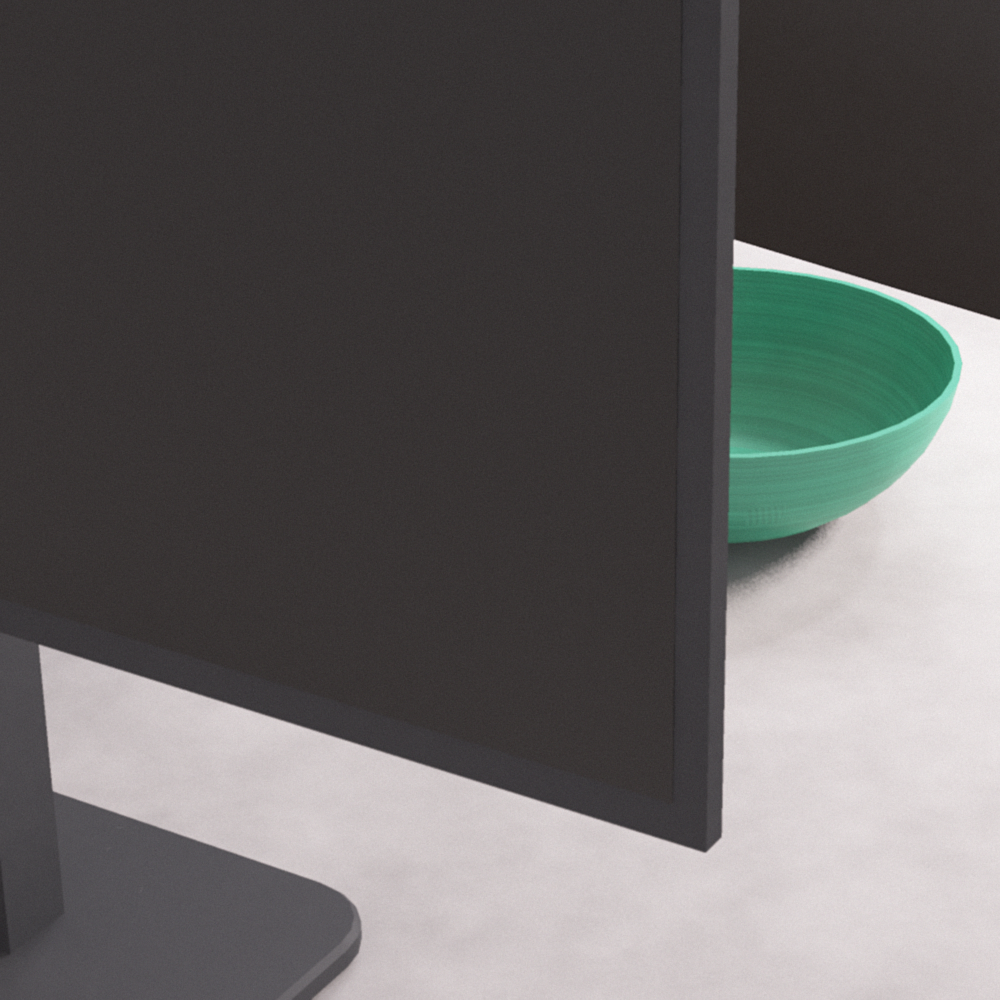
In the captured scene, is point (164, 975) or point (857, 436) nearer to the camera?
point (164, 975)

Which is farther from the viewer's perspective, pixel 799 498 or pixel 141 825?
pixel 799 498

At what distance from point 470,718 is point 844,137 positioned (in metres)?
0.94

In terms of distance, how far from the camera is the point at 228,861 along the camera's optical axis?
0.92 metres

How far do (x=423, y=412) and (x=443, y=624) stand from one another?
5.6cm

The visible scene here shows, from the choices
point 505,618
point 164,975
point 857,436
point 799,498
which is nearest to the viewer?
point 505,618

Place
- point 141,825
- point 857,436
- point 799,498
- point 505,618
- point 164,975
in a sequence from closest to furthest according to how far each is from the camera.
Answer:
point 505,618 < point 164,975 < point 141,825 < point 799,498 < point 857,436

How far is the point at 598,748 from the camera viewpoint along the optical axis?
2.347 feet

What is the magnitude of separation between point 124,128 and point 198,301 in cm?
4.5

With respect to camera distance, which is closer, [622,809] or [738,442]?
[622,809]

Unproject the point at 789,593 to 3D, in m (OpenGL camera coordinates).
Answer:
(0.106, -0.034, -1.097)

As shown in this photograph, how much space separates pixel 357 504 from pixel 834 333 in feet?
1.70

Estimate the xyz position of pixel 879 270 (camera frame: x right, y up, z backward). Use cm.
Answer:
(20.7, 12.5, -163.6)

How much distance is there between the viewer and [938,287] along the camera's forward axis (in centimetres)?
161.1

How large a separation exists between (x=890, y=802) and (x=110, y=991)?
263 mm

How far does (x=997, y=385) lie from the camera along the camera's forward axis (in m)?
1.26

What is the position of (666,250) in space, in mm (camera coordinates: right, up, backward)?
(36, 54, -649)

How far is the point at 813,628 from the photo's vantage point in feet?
3.52

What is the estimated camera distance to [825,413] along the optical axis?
1202mm

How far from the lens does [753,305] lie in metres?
1.22

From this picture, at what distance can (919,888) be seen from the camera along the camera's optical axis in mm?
923

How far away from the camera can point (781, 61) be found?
1633 mm

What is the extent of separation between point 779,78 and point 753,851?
2.551 ft
